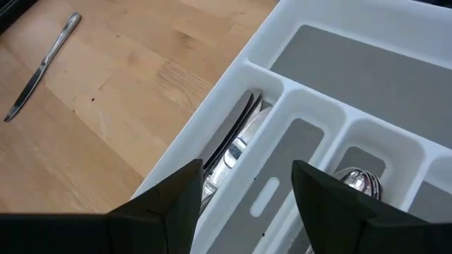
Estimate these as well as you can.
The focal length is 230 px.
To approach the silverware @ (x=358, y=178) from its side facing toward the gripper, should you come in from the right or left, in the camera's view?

left

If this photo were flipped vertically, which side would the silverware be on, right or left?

right

